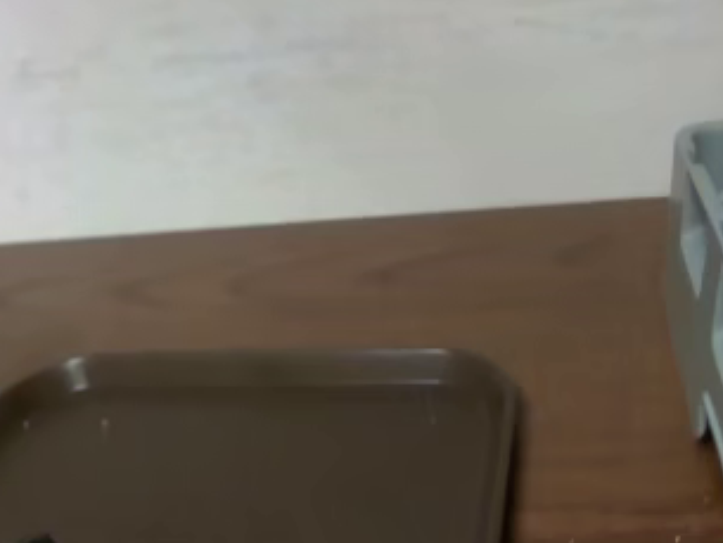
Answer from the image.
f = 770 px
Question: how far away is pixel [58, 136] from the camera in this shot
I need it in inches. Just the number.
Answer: 26.1

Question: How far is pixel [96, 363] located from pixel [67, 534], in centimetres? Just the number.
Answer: 13.7

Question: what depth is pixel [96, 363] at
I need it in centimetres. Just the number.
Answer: 47.8

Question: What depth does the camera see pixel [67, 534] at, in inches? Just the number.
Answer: 14.1

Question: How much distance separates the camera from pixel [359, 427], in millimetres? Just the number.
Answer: 390

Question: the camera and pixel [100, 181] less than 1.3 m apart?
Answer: yes

